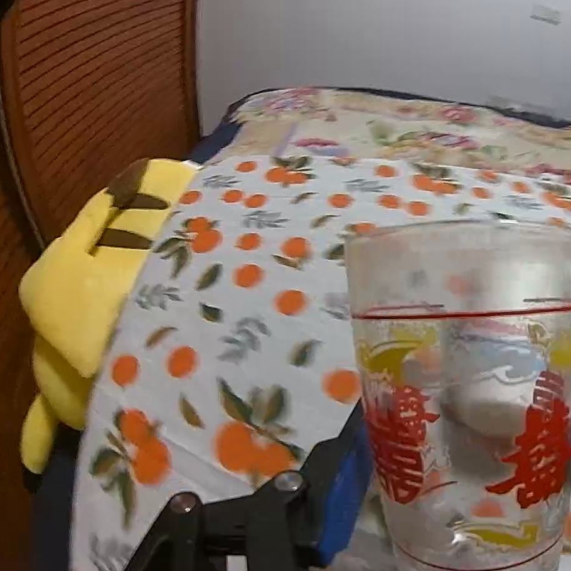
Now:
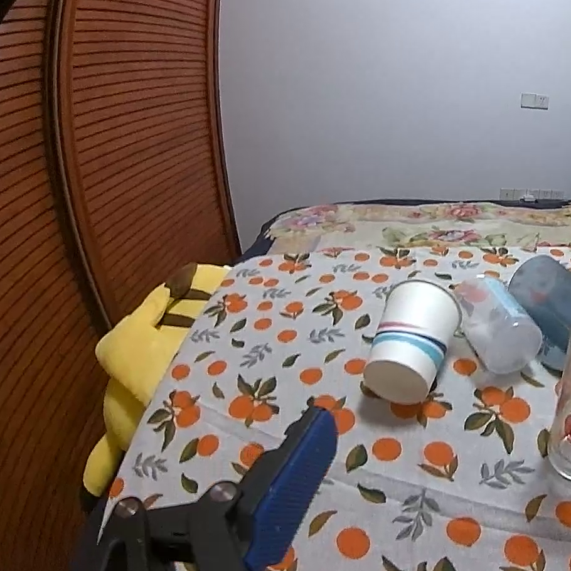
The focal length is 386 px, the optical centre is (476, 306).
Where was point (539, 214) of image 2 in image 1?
[540, 131]
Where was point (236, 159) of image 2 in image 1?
[207, 34]
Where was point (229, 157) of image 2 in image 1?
[201, 31]
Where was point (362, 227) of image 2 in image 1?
[345, 117]
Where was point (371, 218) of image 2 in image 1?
[356, 108]
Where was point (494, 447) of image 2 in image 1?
out of view
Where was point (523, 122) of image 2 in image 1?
[529, 31]
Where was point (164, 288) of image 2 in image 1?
[105, 195]
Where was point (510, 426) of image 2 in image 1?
out of view
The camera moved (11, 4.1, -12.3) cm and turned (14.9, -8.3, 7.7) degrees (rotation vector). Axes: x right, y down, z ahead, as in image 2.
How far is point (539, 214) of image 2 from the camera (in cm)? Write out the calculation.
In image 1: (540, 131)
Lens distortion: too large to triangulate
Depth ≈ 153.3 cm
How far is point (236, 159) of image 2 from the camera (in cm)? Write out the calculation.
In image 1: (207, 34)
Lens distortion: too large to triangulate
Depth ≈ 190.3 cm
